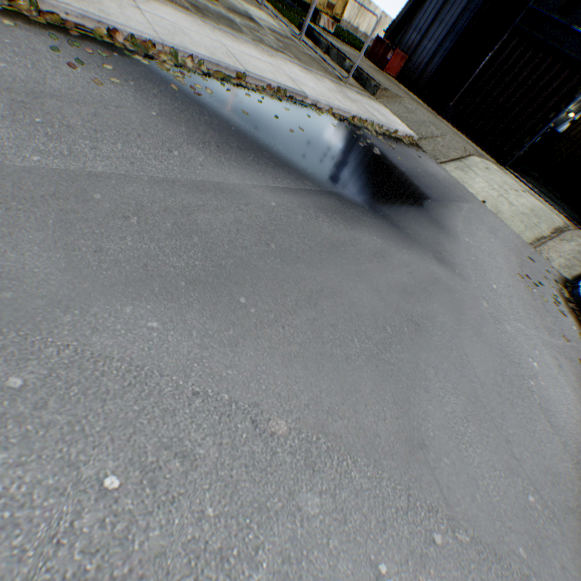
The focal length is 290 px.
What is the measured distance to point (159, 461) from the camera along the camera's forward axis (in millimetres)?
1716

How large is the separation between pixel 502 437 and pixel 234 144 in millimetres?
5286

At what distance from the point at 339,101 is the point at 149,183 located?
8404mm

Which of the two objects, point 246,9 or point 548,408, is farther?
point 246,9

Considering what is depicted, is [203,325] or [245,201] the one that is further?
[245,201]

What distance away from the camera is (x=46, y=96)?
328 cm

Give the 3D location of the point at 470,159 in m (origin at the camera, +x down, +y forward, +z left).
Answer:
(-5.47, 12.11, -7.51)

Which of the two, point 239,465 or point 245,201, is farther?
point 245,201

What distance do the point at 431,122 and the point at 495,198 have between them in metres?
4.96

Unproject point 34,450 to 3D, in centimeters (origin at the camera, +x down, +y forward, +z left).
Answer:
(83, 151, 133)

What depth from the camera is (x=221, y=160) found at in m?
4.14

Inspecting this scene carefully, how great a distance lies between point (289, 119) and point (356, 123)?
370 centimetres

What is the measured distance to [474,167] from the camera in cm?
1180

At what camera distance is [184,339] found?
2.25 m

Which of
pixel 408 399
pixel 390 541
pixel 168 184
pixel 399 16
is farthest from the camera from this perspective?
pixel 399 16

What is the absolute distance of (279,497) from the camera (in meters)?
1.88

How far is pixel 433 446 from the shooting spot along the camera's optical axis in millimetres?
2705

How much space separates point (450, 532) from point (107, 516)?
243 cm

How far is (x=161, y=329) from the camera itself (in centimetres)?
221

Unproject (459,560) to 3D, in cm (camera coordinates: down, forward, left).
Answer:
(201, 216, -126)

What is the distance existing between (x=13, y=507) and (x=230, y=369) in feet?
4.23

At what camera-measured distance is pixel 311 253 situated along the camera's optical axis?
373cm

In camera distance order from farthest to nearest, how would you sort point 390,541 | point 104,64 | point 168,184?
point 104,64 → point 168,184 → point 390,541
